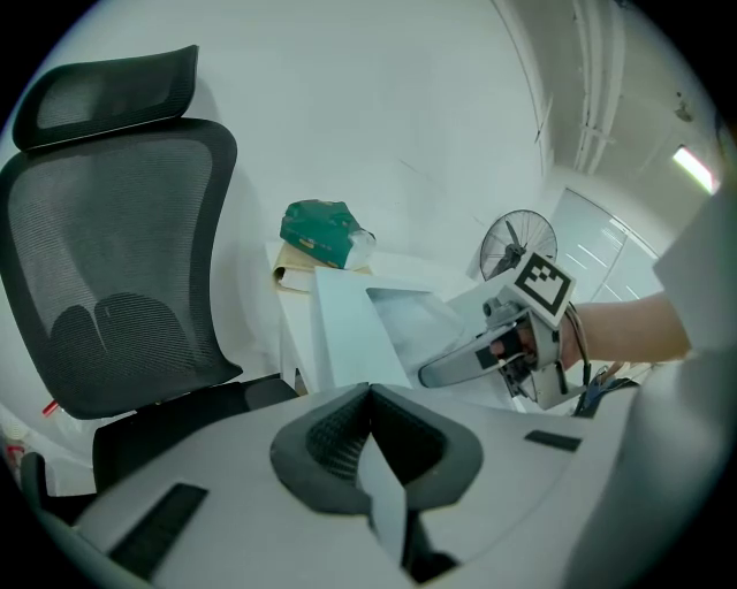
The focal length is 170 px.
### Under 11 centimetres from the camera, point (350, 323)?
No

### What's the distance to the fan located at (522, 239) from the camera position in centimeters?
125.5

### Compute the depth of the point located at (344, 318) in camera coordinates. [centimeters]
17.2

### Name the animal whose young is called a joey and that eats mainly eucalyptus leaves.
koala

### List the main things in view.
office chair, green package, fan, white table, hand-held gripper, person's arm

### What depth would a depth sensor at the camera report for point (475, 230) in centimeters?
109.4

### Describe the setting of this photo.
an indoor room with white walls

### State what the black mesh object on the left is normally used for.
It is normally used for sitting on, such as when working at a desk.

